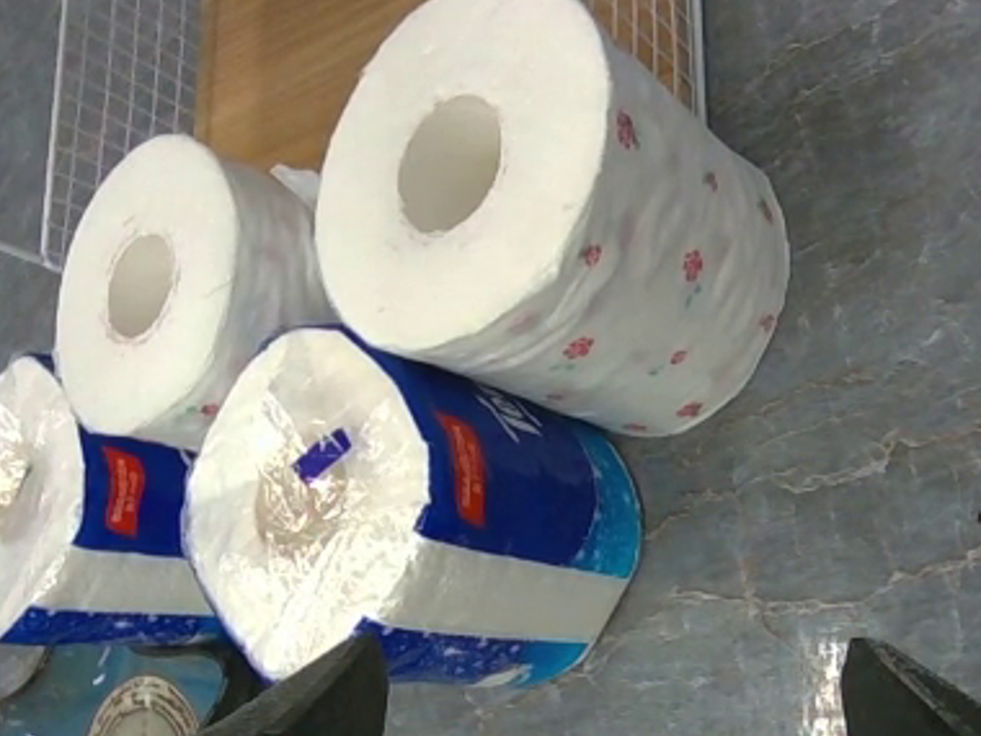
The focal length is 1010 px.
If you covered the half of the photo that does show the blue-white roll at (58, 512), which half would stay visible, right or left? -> right
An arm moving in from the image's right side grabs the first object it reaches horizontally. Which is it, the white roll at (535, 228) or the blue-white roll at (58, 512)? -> the white roll
